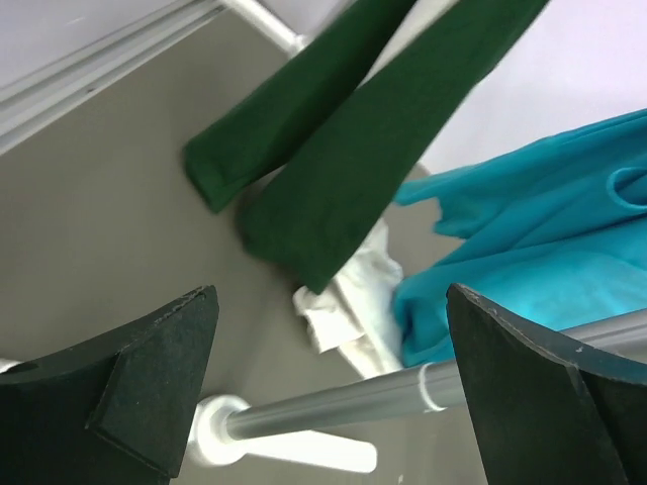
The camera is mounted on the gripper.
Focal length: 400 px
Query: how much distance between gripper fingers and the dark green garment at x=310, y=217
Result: Around 24.9 centimeters to the dark green garment at x=310, y=217.
